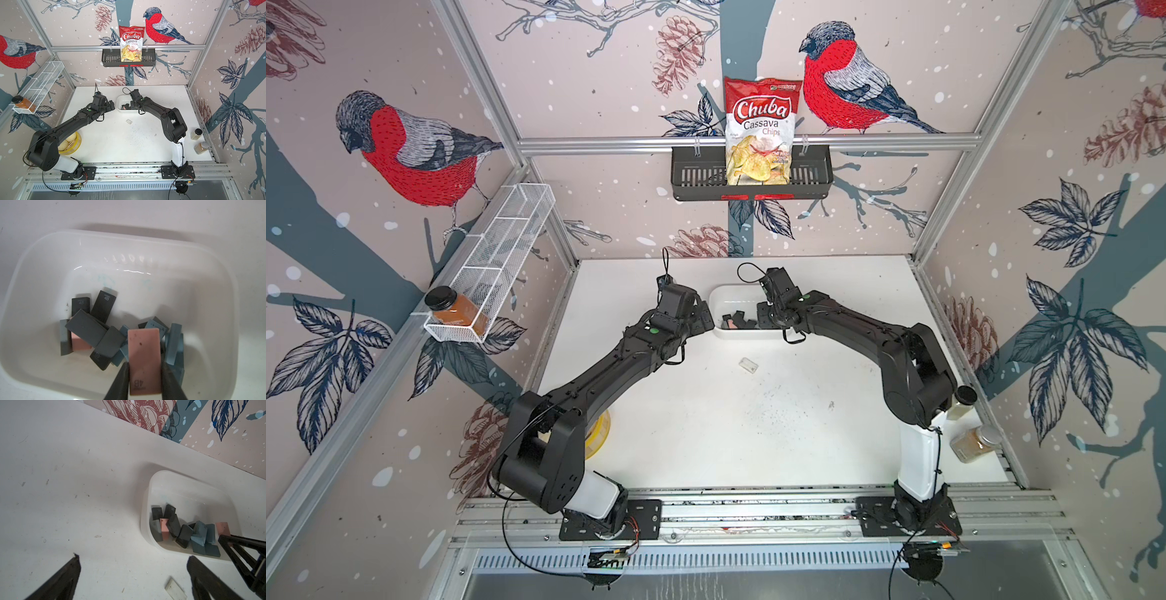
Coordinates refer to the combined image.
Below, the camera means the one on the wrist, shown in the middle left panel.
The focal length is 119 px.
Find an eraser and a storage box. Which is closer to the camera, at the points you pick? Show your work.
Eraser: pixel (143, 346), depth: about 9.2 cm
Storage box: pixel (34, 272), depth: about 15.1 cm
Comparison: 9.2 < 15.1
Answer: eraser
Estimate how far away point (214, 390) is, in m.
0.11
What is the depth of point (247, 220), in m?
0.20
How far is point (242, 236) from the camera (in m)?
0.20
